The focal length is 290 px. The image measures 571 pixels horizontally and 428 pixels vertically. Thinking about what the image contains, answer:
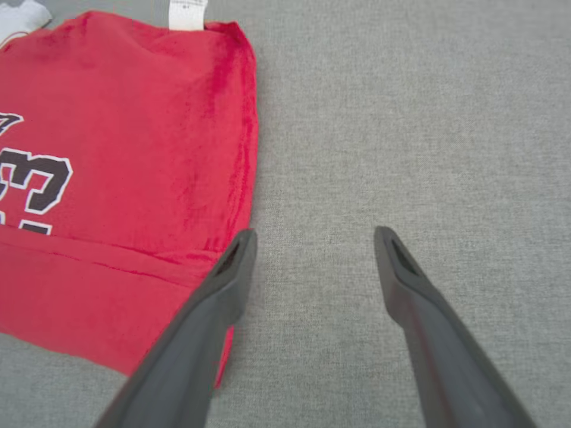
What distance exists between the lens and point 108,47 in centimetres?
23.0

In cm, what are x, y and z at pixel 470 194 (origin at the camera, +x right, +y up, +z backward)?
(11.3, 1.2, -17.2)

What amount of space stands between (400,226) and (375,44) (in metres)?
0.150

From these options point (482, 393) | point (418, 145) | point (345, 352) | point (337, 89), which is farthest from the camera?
point (337, 89)

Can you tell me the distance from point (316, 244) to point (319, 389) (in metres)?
0.077

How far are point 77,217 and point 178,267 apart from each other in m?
0.085

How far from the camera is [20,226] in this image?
204 millimetres

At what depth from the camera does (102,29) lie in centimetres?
23.1

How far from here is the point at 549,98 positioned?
0.190m

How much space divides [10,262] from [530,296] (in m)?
0.308

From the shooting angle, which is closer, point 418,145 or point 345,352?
point 345,352

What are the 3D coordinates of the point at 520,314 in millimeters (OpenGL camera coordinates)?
(127, -54, -149)

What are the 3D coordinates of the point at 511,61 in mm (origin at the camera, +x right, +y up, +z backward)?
(169, 114, -204)

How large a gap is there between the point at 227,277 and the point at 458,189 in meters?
0.156

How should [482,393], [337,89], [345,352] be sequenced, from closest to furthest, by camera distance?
1. [482,393]
2. [345,352]
3. [337,89]

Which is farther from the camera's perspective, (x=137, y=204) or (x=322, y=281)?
(x=137, y=204)

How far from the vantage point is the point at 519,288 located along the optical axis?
153mm

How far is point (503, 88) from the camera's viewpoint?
0.641 ft

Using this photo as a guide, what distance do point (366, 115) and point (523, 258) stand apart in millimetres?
130

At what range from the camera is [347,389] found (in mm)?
151

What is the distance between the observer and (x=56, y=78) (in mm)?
251

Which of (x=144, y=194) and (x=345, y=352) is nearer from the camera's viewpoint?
(x=345, y=352)

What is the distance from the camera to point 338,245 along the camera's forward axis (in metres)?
0.172
